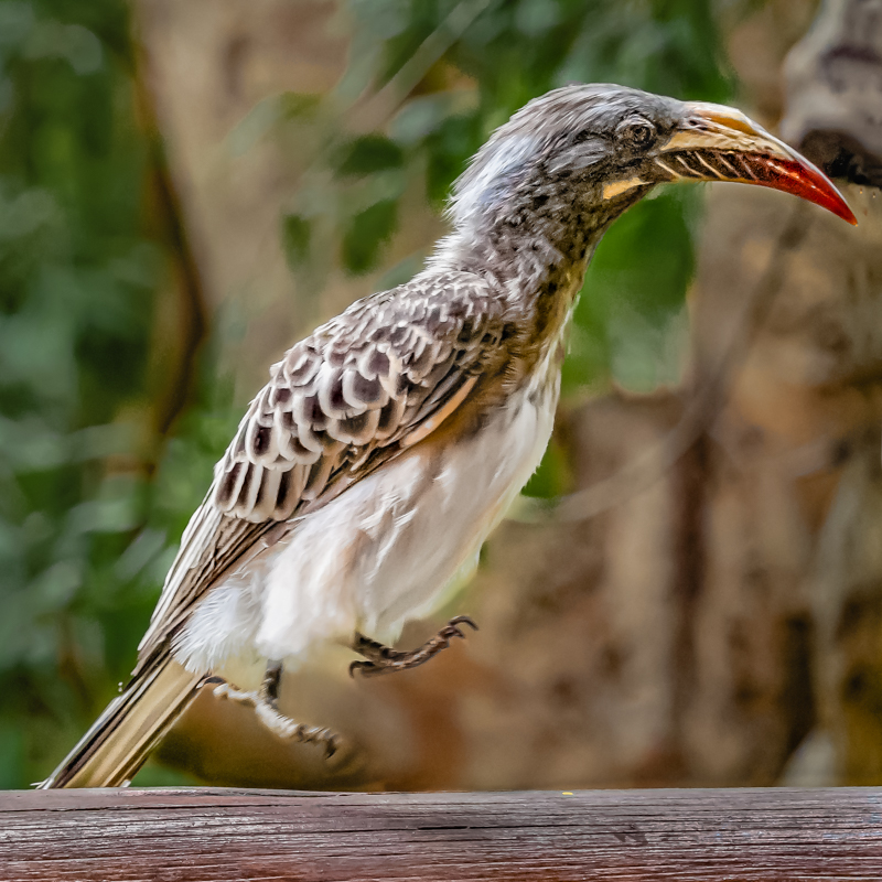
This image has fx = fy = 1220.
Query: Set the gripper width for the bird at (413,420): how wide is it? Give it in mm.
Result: Approximately 92mm
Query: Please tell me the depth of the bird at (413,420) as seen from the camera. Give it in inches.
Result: Approximately 16.6in
